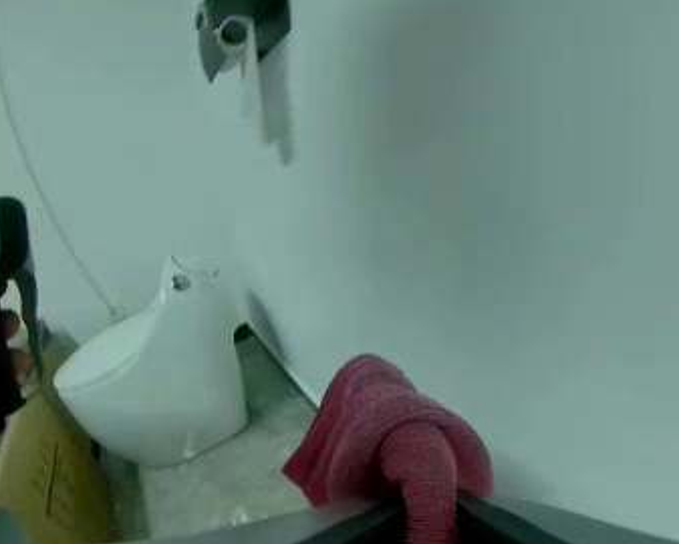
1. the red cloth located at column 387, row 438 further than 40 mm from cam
yes
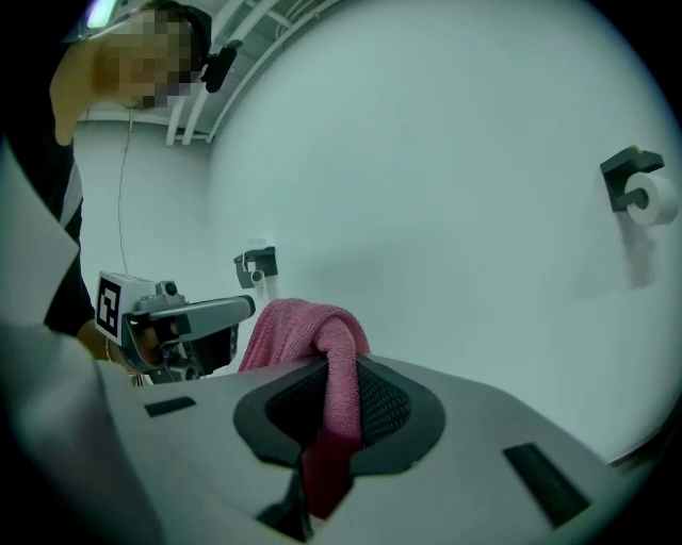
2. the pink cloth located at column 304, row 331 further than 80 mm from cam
yes
